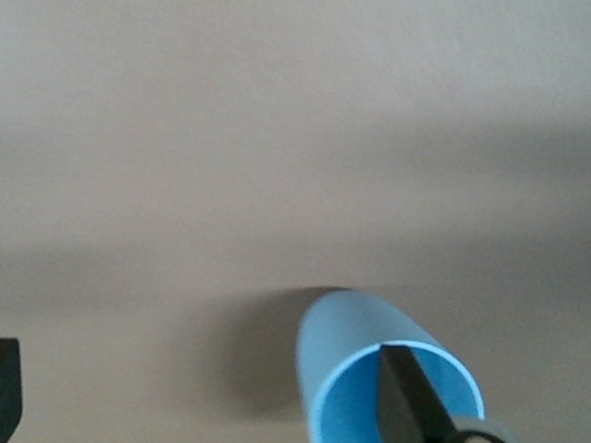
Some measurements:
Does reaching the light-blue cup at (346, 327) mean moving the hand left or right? right
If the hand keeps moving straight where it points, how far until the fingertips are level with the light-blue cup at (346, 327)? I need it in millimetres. 128
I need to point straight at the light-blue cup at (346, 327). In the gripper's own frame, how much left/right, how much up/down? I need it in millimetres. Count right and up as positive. 63, -37
